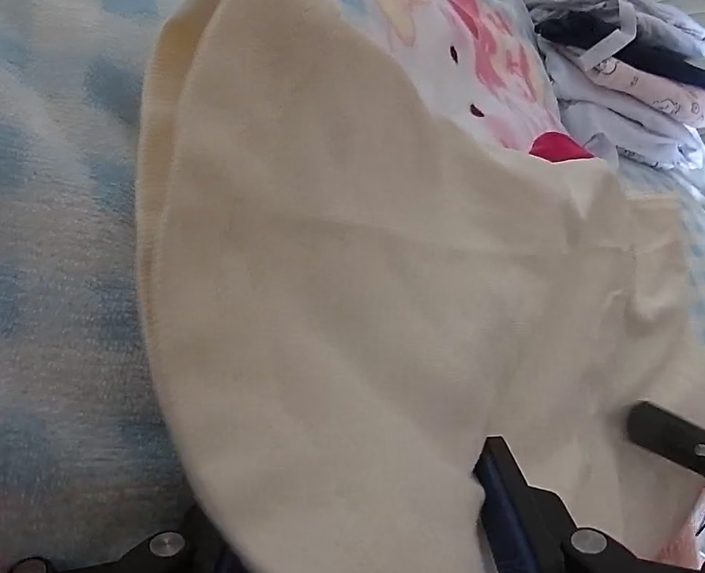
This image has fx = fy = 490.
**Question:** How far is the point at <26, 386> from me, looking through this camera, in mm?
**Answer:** around 67 mm

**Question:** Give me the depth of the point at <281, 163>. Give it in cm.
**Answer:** around 9.9 cm

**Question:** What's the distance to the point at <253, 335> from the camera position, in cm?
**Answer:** around 8.7 cm

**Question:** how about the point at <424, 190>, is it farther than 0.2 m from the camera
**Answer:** no

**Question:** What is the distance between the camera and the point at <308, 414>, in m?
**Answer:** around 0.087 m

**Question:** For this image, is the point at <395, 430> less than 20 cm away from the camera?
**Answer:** yes

